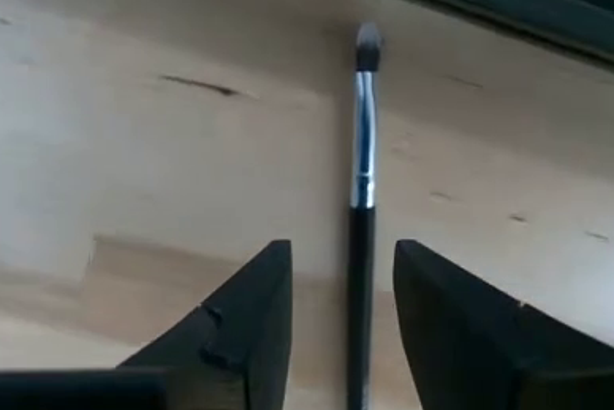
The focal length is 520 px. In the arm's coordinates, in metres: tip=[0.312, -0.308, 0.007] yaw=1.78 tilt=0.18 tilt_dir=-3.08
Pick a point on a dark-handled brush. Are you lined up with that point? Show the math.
Dark-handled brush: pixel (367, 37)
Where the gripper would land: (345, 246)
Gap right in the picture ≈ 0.004 m
Gap up in the picture ≈ 0.046 m
Picture right, in the arm's axes = (cos(yaw), sin(yaw)) = (cos(1.78), sin(1.78)) = (-0.208, 0.978)
Picture up, in the arm's axes = (-sin(yaw), cos(yaw)) = (-0.978, -0.208)
Move = gap right × picture right + gap up × picture up = 0.004 × (-0.208, 0.978) + 0.046 × (-0.978, -0.208) = (-0.046, -0.006) m
Goal = tip + move = (0.312, -0.308) + (-0.046, -0.006) = (0.266, -0.314) m
Length of the move = √((-0.046)² + (-0.006)²) = 0.046 m
Lined up (within 0.02 m)? 0.046 ≥ 0.02, so no
